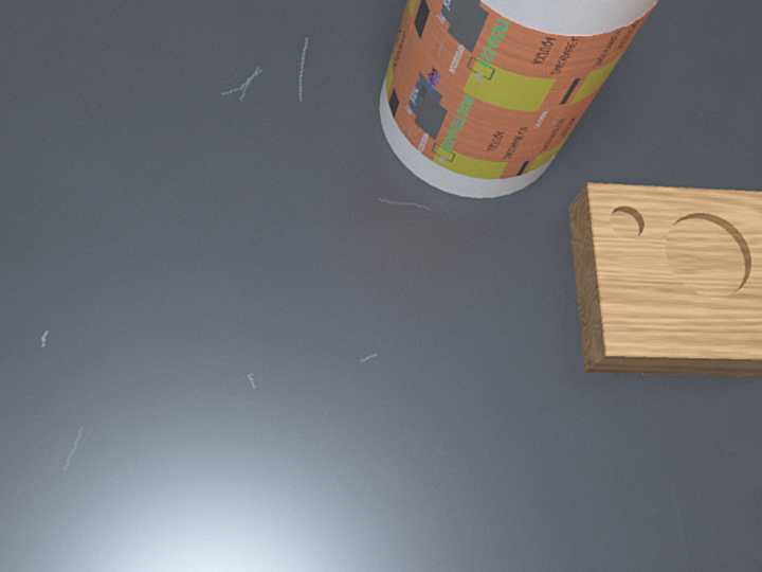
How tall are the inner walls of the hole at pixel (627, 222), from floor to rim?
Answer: 0.5 centimetres
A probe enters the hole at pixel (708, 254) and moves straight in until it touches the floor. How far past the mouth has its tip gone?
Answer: 0.5 centimetres
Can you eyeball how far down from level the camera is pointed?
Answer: 67°
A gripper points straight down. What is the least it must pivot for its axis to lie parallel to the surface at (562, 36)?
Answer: 1°
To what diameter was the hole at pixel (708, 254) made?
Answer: 3.2 centimetres
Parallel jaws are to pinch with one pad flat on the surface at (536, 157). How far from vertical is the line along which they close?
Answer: 90°
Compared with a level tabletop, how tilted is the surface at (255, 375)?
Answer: 0°
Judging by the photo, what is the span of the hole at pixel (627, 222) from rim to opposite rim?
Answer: 1.2 centimetres
